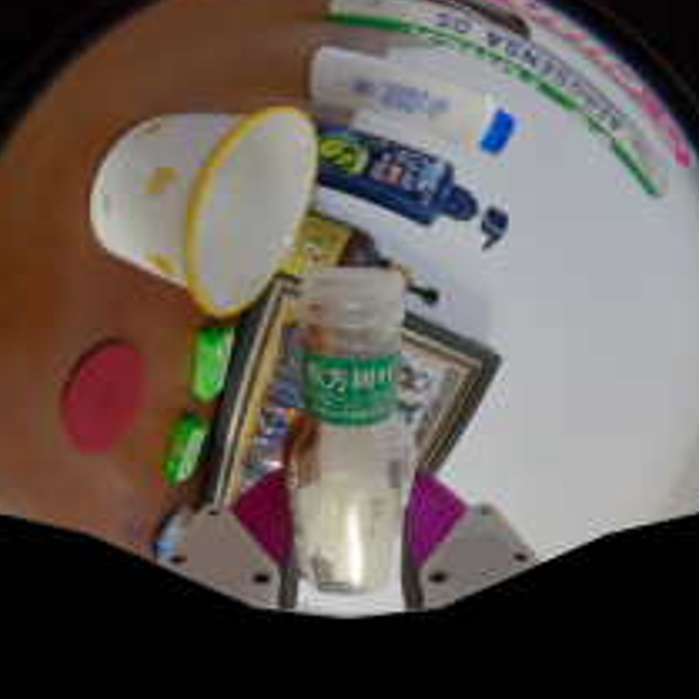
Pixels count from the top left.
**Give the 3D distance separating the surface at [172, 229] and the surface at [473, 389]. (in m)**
~0.394 m

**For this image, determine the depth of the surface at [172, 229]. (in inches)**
~3.0 in

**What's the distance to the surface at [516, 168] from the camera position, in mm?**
~348 mm

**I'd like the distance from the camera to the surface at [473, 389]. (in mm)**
~381 mm

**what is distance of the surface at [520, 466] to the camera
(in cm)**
~46.9 cm

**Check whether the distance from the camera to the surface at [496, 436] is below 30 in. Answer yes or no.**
yes

